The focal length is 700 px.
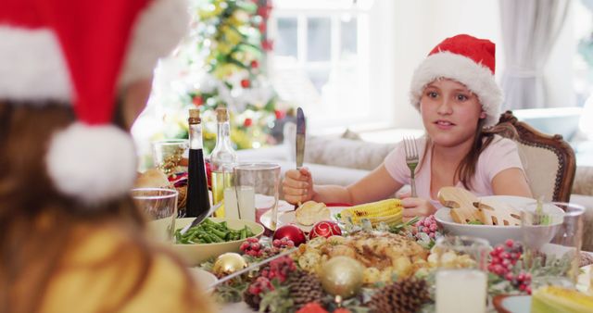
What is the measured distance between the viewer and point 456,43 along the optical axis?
7.54ft

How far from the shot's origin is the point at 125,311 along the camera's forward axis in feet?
2.08

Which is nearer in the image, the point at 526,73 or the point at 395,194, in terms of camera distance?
the point at 395,194

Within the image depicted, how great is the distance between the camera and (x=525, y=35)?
641cm

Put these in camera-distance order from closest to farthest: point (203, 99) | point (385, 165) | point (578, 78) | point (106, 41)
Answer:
point (106, 41) < point (385, 165) < point (203, 99) < point (578, 78)

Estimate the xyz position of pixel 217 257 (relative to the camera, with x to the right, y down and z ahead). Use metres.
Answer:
(-0.15, 0.20, 1.35)

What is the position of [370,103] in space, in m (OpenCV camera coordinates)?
(0.73, -0.53, 6.90)

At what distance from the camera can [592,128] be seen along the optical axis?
572cm

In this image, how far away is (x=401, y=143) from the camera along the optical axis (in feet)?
8.24

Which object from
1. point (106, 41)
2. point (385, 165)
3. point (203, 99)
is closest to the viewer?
point (106, 41)

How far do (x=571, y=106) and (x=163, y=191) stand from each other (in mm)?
5794

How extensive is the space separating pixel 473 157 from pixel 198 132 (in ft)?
3.12

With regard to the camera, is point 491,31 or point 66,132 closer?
point 66,132

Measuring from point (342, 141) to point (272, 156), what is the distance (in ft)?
1.89

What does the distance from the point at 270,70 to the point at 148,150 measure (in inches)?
54.3

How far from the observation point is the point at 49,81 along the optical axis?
648 millimetres

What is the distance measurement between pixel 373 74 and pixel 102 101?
20.7 feet

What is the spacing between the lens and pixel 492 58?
7.46 feet

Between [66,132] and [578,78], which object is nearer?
[66,132]

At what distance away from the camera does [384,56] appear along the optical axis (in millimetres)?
6812

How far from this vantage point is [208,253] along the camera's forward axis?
1348mm

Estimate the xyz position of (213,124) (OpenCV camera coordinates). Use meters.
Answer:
(-0.59, -0.23, 4.98)

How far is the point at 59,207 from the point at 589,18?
21.1 feet
